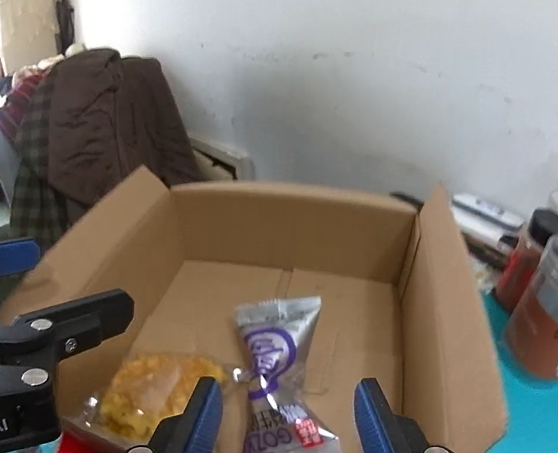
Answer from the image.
Q: What's the distance from my viewpoint to the point at (52, 53)? Round it.
A: I'd say 213 cm.
Q: the depth at the point at (131, 51)? Round it.
A: Close to 130 cm.
Q: From where the camera sits, does the point at (38, 299) lie nearer than the point at (32, 211)?
A: yes
Q: depth from camera for the point at (86, 175)
Round it.
A: 67 cm from the camera.
Q: What distance separates the point at (62, 348) from the camera? Round it.
A: I'd say 9 cm.
Q: Checking: how far is the point at (444, 65) from my camera right now? Round it.
A: Roughly 42 cm.
Q: What is the true 3D distance from the point at (444, 65) to the point at (62, 348)? Round it.
A: Close to 51 cm.
